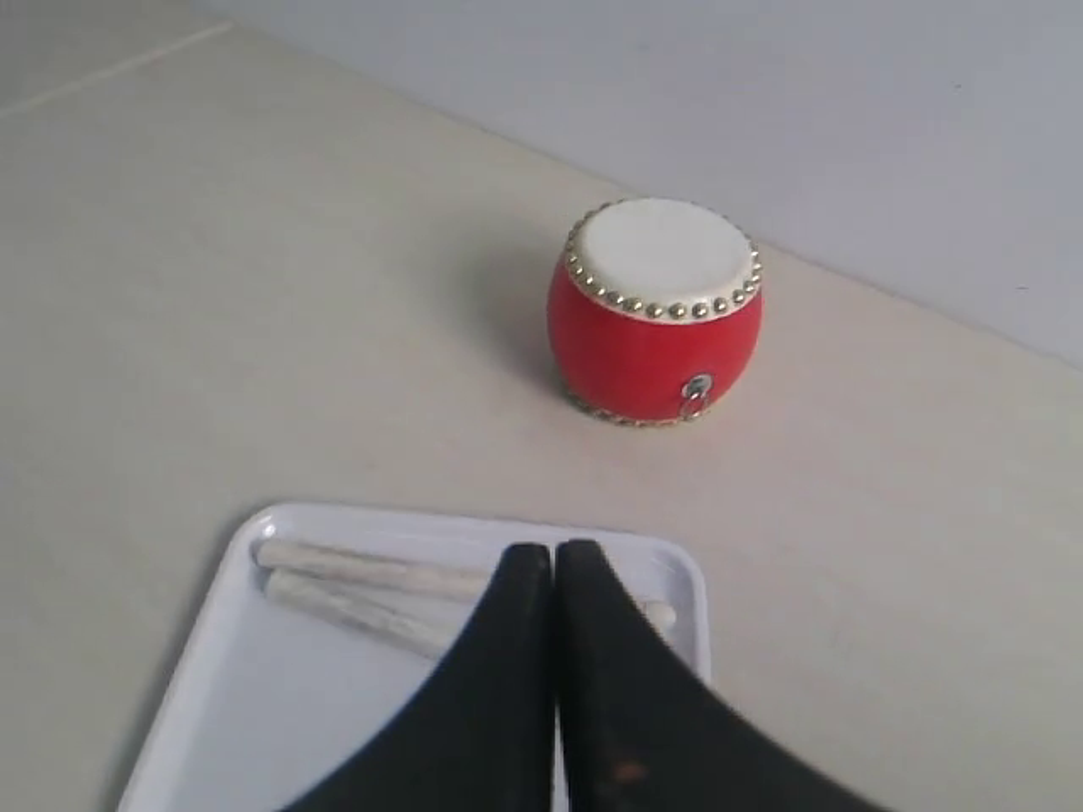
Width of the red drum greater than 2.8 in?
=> Yes.
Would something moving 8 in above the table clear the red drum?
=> Yes.
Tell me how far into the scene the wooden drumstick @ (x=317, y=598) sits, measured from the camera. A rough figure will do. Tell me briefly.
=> The depth is 18 in.
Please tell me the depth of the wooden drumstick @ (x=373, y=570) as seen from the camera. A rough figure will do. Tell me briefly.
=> The depth is 18 in.
